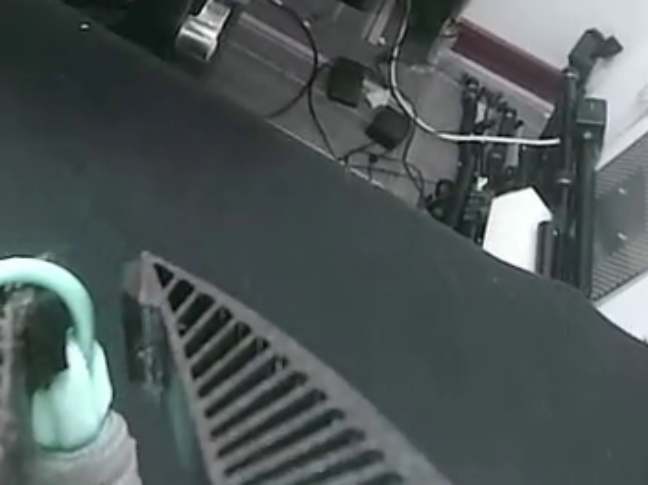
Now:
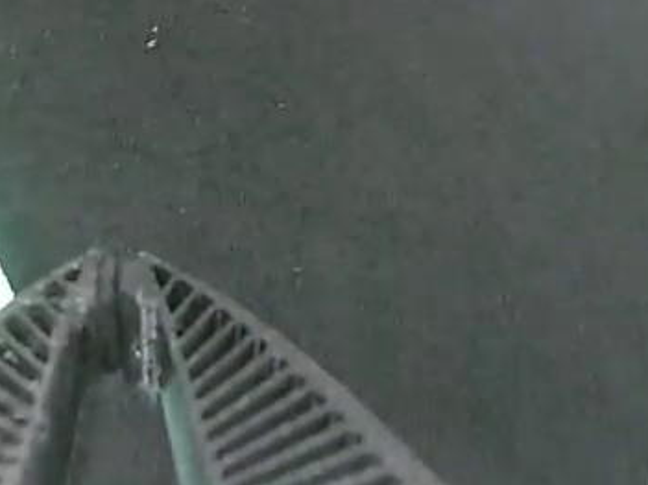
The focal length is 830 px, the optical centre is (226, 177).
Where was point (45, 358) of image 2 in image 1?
on the gripper
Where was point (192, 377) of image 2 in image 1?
on the gripper
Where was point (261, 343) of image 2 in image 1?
on the gripper
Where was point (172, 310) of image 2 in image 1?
on the gripper
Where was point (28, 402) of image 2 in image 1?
on the gripper
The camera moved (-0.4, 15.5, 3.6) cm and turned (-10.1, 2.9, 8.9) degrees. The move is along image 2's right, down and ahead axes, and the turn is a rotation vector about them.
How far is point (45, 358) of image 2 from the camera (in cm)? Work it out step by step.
Match in image 1: it moves with the camera, so can't triangulate
Estimated depth ≈ 11.2 cm
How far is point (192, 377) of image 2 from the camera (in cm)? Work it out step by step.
Match in image 1: it moves with the camera, so can't triangulate
Estimated depth ≈ 10.8 cm
